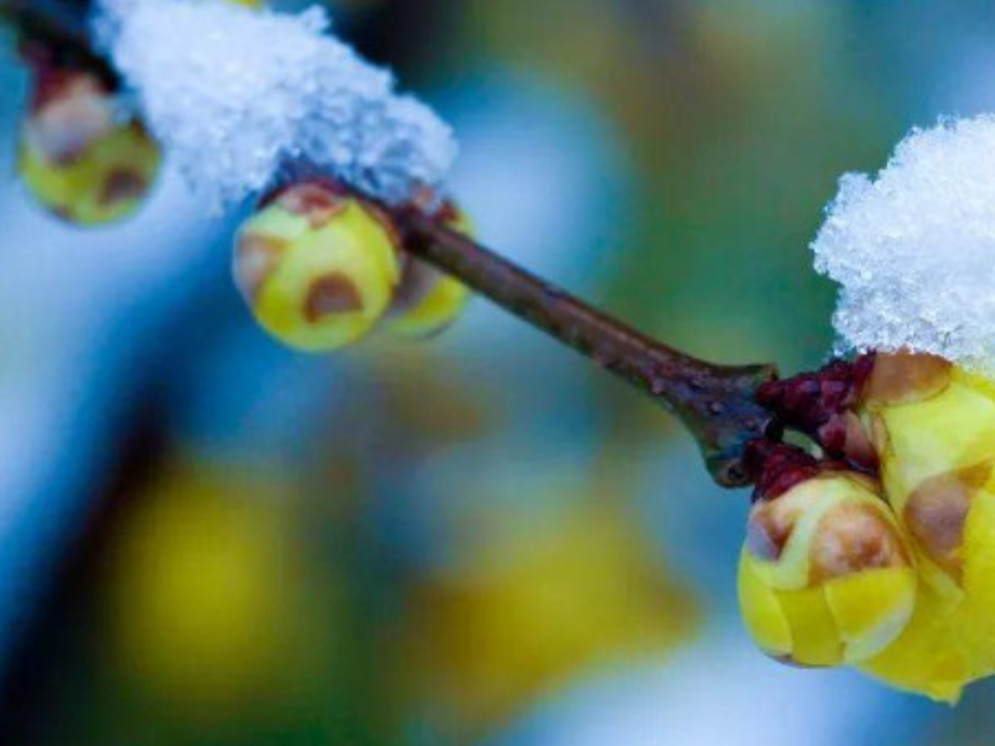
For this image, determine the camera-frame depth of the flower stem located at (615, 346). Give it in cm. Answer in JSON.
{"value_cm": 11.7}
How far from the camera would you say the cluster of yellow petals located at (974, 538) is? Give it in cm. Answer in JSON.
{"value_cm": 10.5}
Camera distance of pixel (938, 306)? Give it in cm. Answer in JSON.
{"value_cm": 10.7}
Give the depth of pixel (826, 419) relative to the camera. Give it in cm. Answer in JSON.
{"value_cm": 11.1}
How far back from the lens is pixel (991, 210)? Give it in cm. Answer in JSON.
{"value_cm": 10.9}
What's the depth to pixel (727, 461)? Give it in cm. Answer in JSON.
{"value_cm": 11.2}
